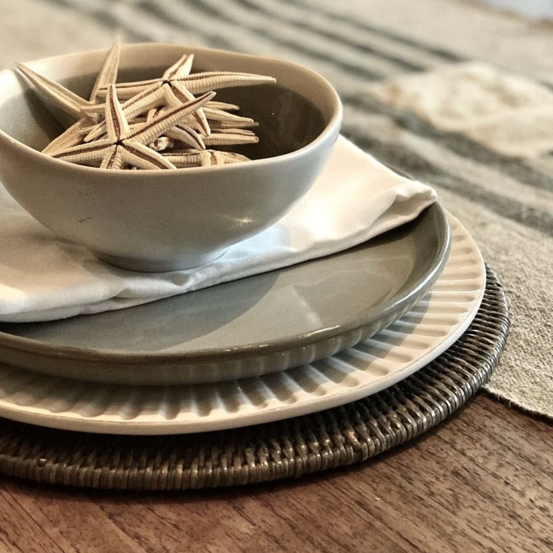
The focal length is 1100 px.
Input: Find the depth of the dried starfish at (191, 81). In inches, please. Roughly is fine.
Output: 19 inches
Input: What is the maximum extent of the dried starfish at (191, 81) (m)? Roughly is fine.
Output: 0.07 meters
